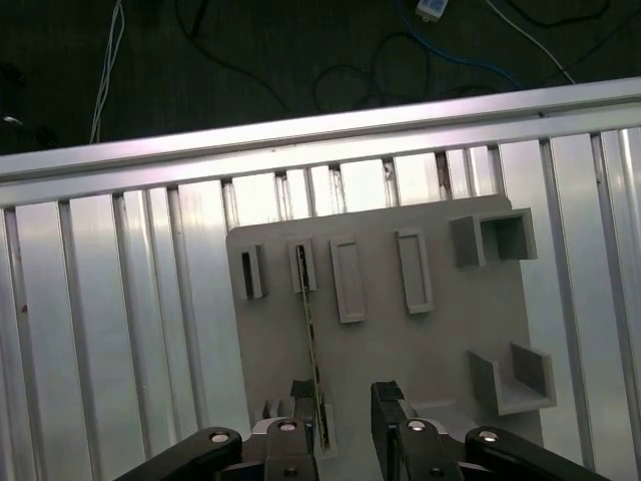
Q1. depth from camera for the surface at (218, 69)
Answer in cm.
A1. Around 113 cm.

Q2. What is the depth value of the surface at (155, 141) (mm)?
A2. It's roughly 288 mm from the lens.

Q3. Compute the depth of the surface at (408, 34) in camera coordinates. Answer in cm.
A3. Roughly 115 cm.

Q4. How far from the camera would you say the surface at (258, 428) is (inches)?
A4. About 4 in.

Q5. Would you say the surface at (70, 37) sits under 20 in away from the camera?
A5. no

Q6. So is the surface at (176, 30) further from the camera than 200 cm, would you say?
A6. no

